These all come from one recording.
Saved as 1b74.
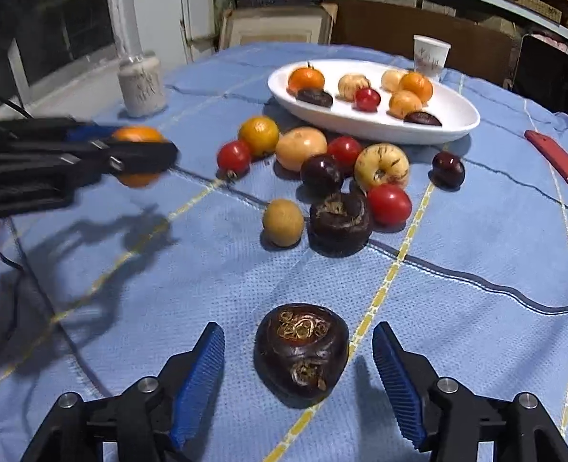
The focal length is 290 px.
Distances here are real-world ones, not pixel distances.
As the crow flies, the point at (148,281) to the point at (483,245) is 23.1 centimeters.
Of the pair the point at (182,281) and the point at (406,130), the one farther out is the point at (406,130).
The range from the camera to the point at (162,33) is 115.2 centimeters.
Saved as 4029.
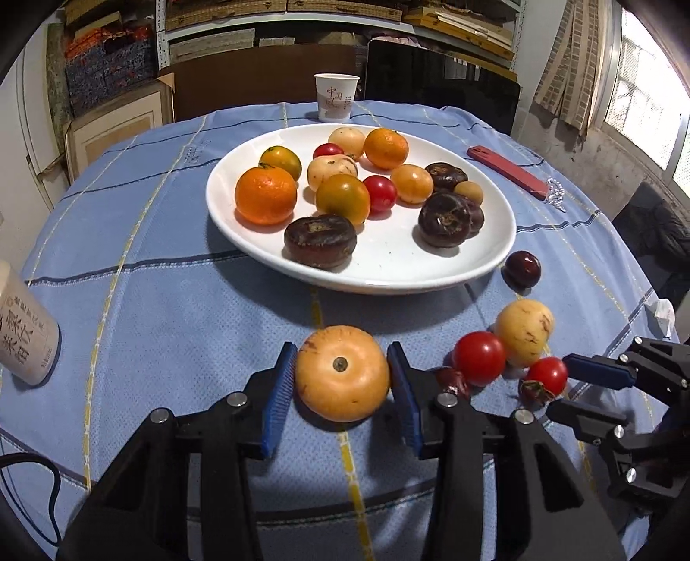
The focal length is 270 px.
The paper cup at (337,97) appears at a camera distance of 33.8 centimeters.
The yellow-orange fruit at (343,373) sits 10.2 centimeters from the camera.
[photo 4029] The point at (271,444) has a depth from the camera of 6.8 centimeters.
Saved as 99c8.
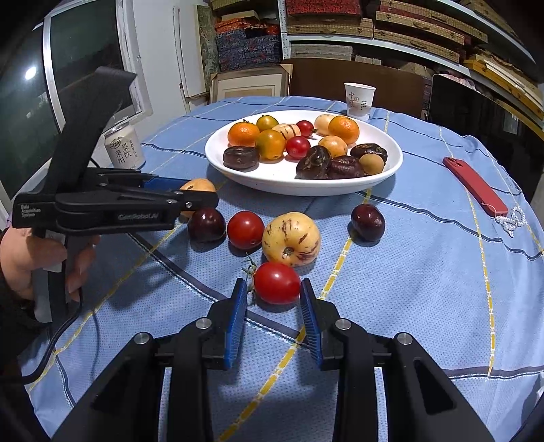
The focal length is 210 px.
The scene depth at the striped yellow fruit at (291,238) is 13.4 centimeters.
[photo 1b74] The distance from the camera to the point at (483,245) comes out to 17.8 centimeters.
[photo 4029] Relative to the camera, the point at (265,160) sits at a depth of 19.1 centimeters.
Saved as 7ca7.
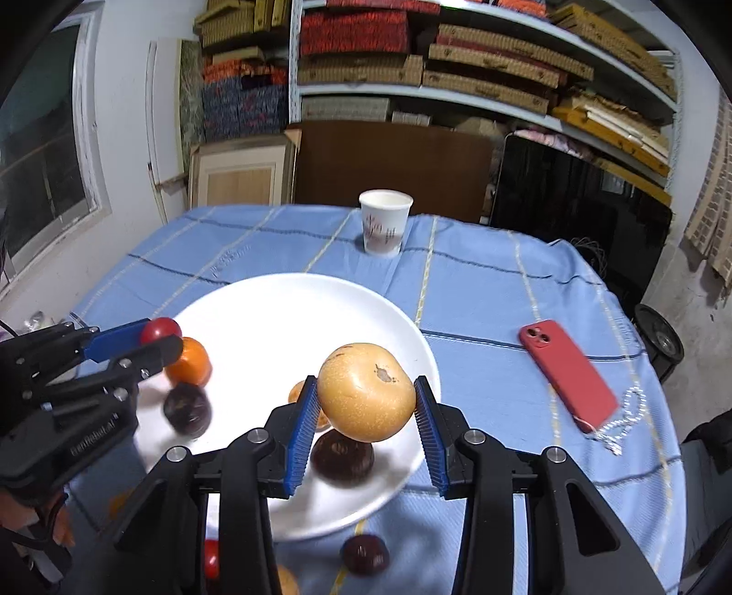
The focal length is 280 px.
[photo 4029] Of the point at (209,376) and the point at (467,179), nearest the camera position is the point at (209,376).
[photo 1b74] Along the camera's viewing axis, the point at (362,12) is 104.9 centimeters out.
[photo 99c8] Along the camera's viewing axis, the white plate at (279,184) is 17.0 centimeters out.
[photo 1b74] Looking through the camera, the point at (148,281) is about 16.9 centimeters away.
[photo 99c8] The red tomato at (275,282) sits 11.1 centimeters from the camera.
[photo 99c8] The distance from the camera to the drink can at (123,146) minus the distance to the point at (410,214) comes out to 8.1 centimeters.
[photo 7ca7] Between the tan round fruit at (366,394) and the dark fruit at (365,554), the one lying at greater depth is the dark fruit.
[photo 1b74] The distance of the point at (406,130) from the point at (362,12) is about 127.2 centimeters.
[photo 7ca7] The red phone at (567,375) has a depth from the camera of 23.8 centimeters.
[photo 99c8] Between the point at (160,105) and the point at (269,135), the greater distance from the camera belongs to the point at (160,105).
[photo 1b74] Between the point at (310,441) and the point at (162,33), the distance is 164.6 centimeters.
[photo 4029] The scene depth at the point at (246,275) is 16.6 centimeters.
